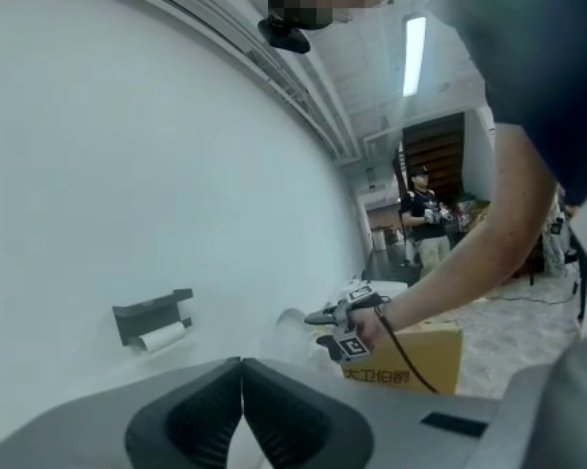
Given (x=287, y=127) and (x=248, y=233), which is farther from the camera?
(x=287, y=127)

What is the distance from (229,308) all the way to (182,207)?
15.45 inches

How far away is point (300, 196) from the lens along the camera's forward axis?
168.6 centimetres

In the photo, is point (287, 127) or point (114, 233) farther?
point (287, 127)

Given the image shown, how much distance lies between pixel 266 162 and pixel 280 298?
831mm

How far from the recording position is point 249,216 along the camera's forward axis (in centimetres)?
93.3

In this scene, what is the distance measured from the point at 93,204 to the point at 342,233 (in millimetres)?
2800

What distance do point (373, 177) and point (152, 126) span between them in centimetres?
556.0

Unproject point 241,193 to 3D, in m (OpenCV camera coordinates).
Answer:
(-0.235, -0.196, 0.924)

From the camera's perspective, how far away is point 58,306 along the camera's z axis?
0.687 feet

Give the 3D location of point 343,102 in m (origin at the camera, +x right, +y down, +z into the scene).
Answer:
(0.789, -1.869, 2.752)

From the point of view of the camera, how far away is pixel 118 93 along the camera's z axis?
1.442 ft

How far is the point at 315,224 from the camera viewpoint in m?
1.832

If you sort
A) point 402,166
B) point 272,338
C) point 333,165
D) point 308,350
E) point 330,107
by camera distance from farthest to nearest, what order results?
point 402,166, point 333,165, point 330,107, point 308,350, point 272,338

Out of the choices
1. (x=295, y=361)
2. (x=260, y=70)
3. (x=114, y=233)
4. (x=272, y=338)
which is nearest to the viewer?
(x=114, y=233)

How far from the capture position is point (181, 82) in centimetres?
73.6

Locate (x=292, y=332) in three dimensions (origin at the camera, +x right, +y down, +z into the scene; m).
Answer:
(0.009, 0.319, 0.623)

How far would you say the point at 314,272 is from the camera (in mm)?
1522

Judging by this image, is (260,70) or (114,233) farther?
(260,70)

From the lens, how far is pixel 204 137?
0.779 m

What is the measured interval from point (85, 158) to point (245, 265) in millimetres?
668

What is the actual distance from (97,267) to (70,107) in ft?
1.523

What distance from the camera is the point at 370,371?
944 mm
